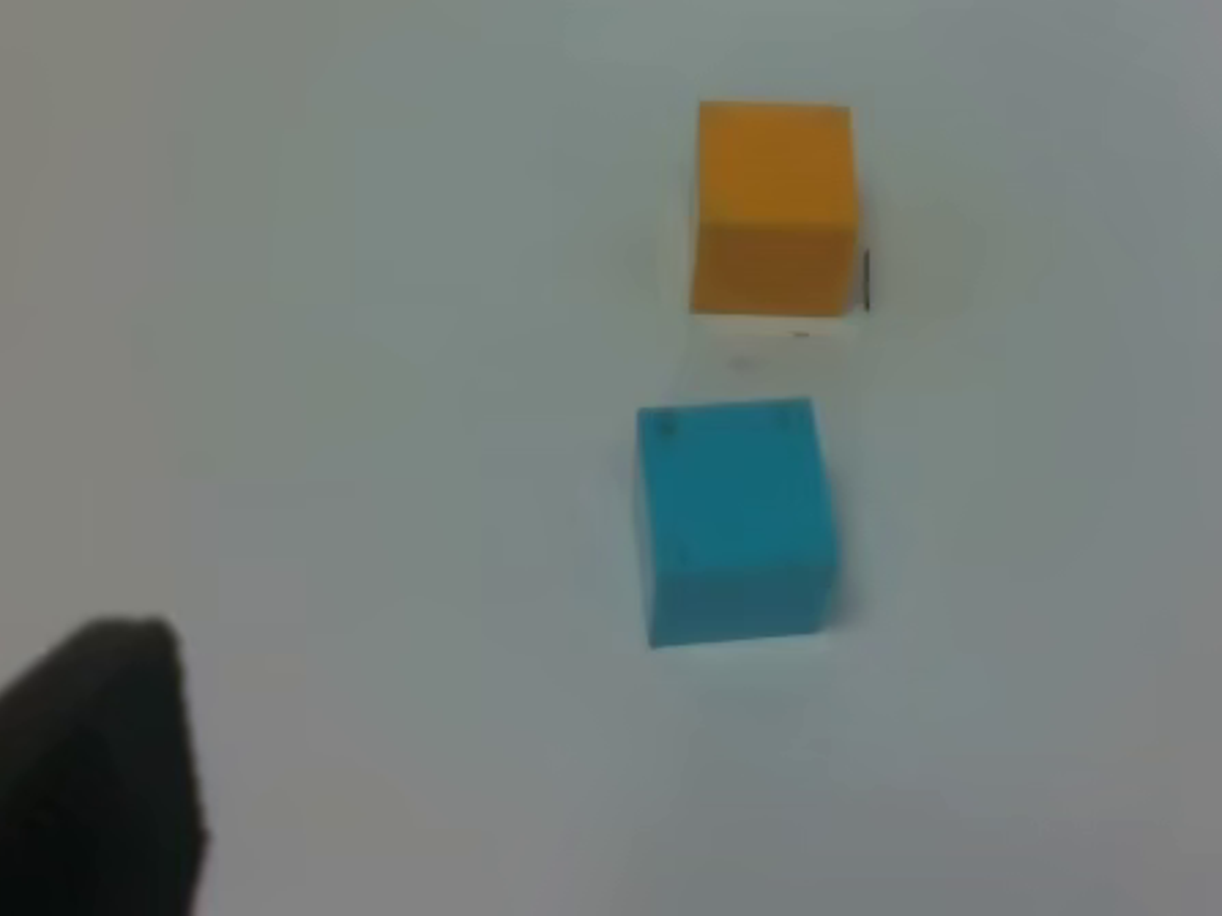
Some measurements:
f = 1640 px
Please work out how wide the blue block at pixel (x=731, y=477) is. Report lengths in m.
That'd be about 0.041 m.
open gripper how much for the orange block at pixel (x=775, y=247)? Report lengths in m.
Somewhere near 0.040 m.
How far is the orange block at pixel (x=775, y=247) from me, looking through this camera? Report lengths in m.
Roughly 0.413 m from the viewpoint.
